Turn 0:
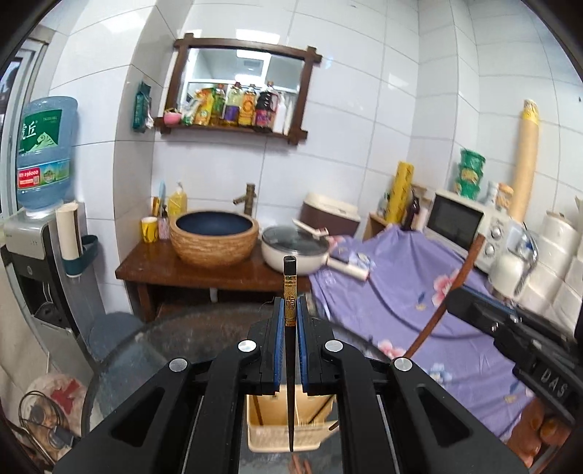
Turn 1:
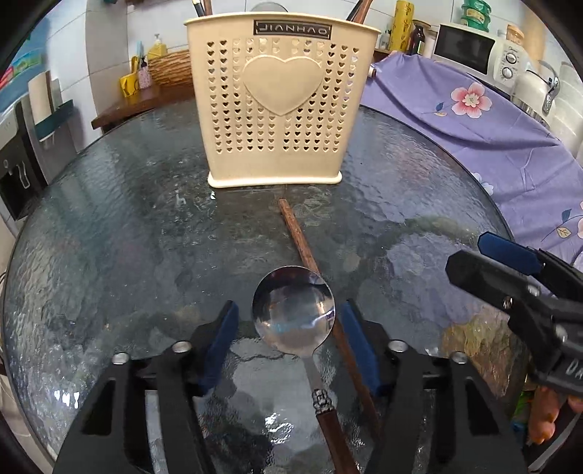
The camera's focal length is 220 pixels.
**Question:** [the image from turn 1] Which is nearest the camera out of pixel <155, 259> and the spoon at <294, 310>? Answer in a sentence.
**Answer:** Between pixel <155, 259> and the spoon at <294, 310>, the one that comes first in depth is the spoon at <294, 310>.

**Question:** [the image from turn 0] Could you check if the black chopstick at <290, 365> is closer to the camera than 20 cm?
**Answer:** Yes.

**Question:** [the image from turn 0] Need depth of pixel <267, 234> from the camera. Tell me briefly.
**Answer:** The z-distance from the camera to pixel <267, 234> is 91.9 cm.

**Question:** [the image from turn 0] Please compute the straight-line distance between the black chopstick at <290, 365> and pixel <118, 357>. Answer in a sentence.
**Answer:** The actual distance between the black chopstick at <290, 365> and pixel <118, 357> is close to 52.6 cm.

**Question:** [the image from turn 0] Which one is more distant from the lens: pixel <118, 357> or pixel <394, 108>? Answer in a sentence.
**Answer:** Checking pixel <118, 357> against pixel <394, 108>, the farther from the camera turns out to be pixel <394, 108>.

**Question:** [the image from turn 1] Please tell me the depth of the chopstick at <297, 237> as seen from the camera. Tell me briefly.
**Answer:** The chopstick at <297, 237> is at a depth of 16.1 cm.

